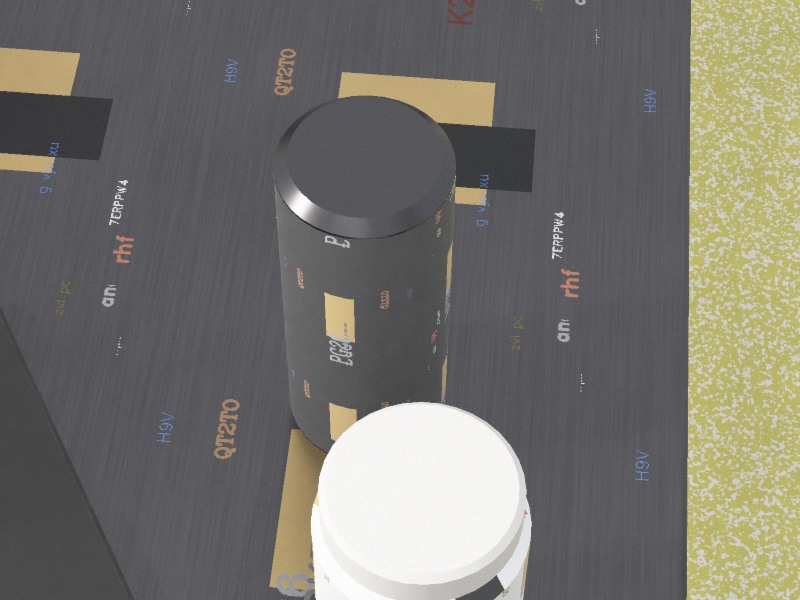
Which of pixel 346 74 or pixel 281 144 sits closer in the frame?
pixel 281 144

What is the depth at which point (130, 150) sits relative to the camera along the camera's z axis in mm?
744

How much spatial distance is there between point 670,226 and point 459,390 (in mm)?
106

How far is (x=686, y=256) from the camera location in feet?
2.36

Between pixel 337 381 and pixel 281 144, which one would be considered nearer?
pixel 281 144

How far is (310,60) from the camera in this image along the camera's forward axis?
770 mm

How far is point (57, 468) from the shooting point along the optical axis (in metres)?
0.66

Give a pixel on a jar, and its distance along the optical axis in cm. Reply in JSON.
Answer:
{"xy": [421, 510], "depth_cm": 53.2}

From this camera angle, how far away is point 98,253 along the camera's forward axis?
2.350 feet

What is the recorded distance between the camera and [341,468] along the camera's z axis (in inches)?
21.23

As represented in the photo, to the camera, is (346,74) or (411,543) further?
(346,74)

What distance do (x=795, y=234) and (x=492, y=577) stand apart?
107.7cm

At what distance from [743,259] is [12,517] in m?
0.99

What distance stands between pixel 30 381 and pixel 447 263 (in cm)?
16.5

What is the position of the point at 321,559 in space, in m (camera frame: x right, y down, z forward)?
(-0.022, 0.071, 0.545)

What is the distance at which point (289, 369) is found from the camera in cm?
64.9

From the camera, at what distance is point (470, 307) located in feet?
2.31

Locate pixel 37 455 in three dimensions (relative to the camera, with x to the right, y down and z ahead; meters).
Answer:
(-0.121, 0.052, 0.658)
